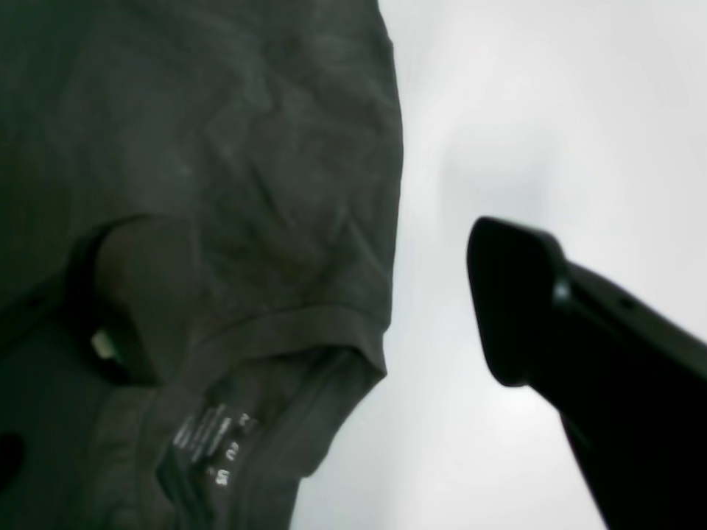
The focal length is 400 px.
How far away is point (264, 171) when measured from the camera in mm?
203

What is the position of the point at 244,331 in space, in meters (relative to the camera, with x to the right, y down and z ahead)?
(-0.054, 0.033, 0.196)

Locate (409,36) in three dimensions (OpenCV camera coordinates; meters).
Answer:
(0.031, -0.130, 0.232)

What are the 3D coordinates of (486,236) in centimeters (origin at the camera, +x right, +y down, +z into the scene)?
(2.9, -0.6, 9.1)

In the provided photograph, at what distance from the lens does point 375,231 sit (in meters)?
0.205

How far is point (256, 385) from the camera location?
198 millimetres

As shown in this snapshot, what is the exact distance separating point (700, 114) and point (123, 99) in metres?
0.327

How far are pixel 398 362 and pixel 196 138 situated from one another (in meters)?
0.159

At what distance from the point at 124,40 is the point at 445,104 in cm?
17.6

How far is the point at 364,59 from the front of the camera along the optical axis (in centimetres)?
21.3

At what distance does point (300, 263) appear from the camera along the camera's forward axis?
0.203m

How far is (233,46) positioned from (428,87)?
10.9 cm

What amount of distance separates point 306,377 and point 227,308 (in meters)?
0.053

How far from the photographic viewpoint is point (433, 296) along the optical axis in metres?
0.224

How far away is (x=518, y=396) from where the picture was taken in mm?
225

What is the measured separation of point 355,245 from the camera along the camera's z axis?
0.202 m

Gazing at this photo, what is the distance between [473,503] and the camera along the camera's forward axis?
220 millimetres

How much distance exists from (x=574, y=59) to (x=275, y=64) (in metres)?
0.173
